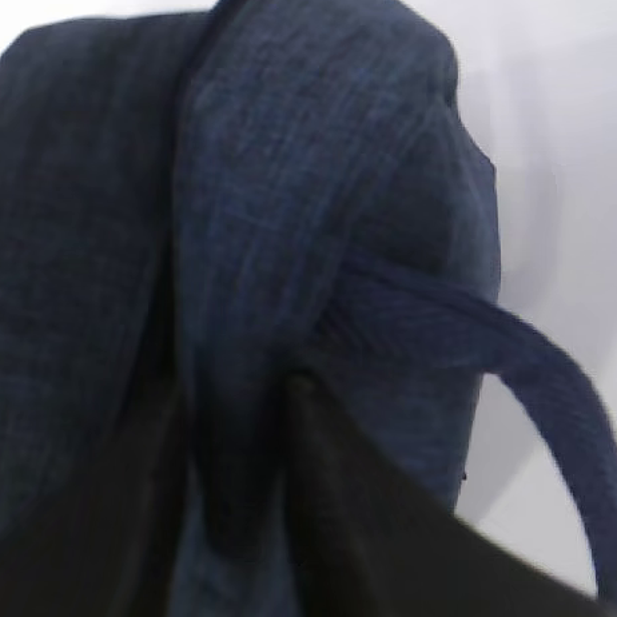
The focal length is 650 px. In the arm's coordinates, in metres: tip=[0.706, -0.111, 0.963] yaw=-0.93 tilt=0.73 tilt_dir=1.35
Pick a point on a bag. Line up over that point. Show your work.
Bag: at (209, 223)
Going straight down, the gripper lands at: (230, 415)
Offset right in the picture ≈ 0.006 m (as if seen from straight overhead; perspective puts the point's pixel left of the landing spot)
Offset up in the picture ≈ 0.033 m
Picture right, in the arm's axes = (cos(yaw), sin(yaw)) = (cos(-0.93), sin(-0.93)) = (0.598, -0.802)
Picture up, in the arm's axes = (-sin(yaw), cos(yaw)) = (0.802, 0.598)
Move = offset right · picture right + offset up · picture up = 0.006 · (0.598, -0.802) + 0.033 · (0.802, 0.598) = (0.030, 0.015) m
Target = tip + move = (0.706, -0.111) + (0.030, 0.015) = (0.736, -0.096) m
Length of the move = √(0.030² + 0.015²) = 0.034 m
Lined up to begin with (within 0.02 m)? 0.034 ≥ 0.02, so no
